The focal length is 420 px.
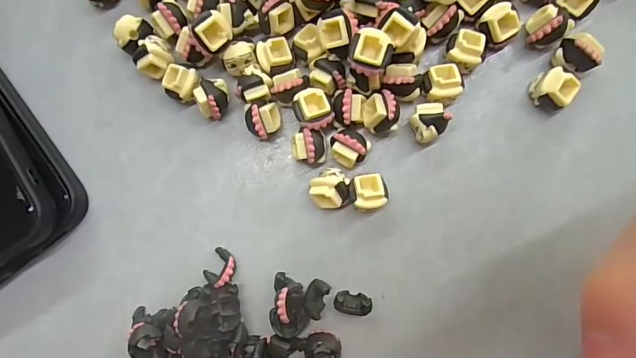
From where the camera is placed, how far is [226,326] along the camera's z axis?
16.9cm

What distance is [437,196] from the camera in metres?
0.183

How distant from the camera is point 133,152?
0.629 feet

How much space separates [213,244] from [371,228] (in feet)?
0.233

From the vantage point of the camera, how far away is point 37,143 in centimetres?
18.4

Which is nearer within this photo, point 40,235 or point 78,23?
point 40,235

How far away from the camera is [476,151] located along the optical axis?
0.182 meters

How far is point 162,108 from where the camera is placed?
19.1 centimetres

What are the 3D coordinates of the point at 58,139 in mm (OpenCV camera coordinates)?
(-122, -19, 193)

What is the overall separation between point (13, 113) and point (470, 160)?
20.2 cm

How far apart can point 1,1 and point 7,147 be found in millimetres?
82

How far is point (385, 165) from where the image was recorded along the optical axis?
184 millimetres

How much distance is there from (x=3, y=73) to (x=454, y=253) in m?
0.222

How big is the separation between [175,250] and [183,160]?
41 mm

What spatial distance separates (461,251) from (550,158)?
0.180ft

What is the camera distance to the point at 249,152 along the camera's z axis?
0.615 feet

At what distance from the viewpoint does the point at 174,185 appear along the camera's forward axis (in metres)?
0.190

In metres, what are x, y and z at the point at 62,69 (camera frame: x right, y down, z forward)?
(-0.120, -0.051, 0.193)

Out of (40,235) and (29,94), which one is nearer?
(40,235)

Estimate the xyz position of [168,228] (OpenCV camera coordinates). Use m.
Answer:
(-0.068, 0.023, 0.188)
